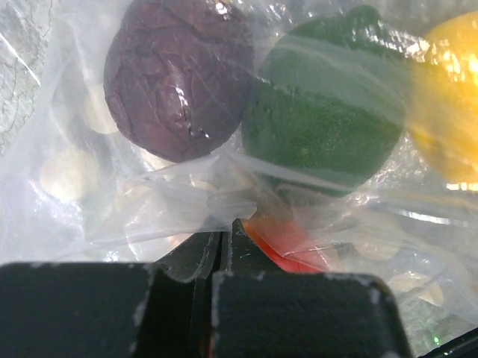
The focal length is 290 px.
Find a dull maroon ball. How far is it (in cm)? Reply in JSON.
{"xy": [175, 82], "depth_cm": 14.7}
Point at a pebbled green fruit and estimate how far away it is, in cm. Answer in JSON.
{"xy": [322, 127], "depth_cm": 15.9}
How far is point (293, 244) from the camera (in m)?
0.182
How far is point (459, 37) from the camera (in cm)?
13.3
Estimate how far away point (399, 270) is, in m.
0.205
